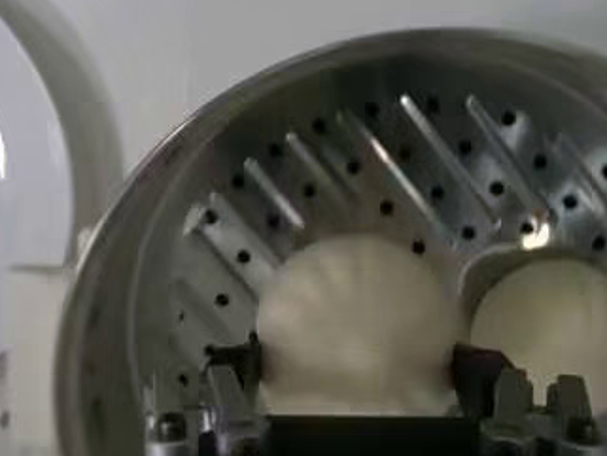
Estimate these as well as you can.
how far away is the surface at (2,417) from the camera in this shot
Use centimetres.
About 50.2 centimeters
Which is further into the scene, the surface at (29,311) or the surface at (208,322)?
The surface at (208,322)
How far into the scene is the surface at (244,33), counting from the camera? Use centimetres.
About 41.6 centimeters
